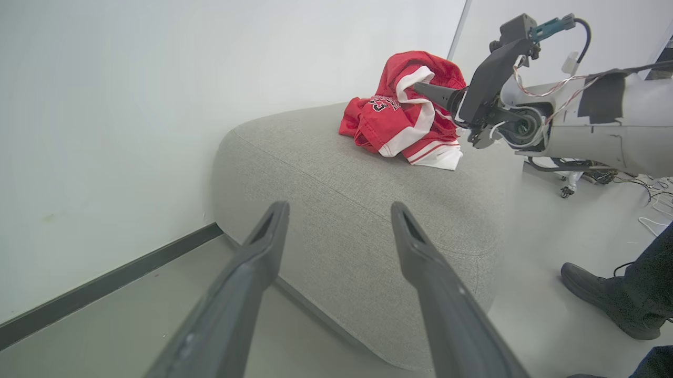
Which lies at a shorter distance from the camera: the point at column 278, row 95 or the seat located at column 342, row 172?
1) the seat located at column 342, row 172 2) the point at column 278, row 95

1)

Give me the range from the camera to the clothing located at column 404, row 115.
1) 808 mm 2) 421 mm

2)

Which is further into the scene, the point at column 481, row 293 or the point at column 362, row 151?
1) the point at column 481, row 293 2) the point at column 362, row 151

2)

